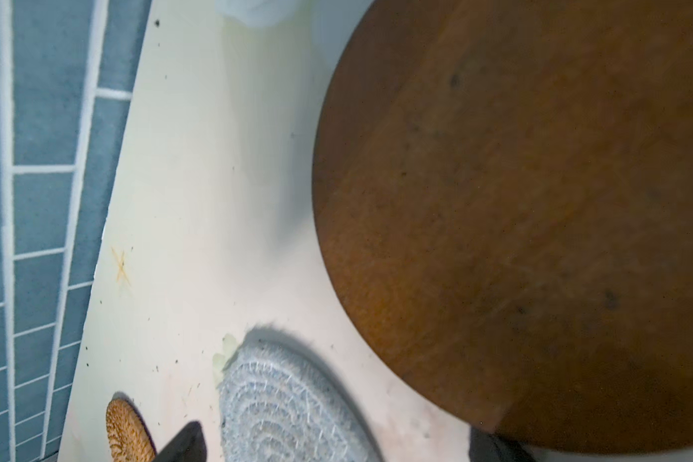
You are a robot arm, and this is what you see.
Give the straight-line distance between the brown disc @ (560, 154) and the tool tip.
8.6 centimeters
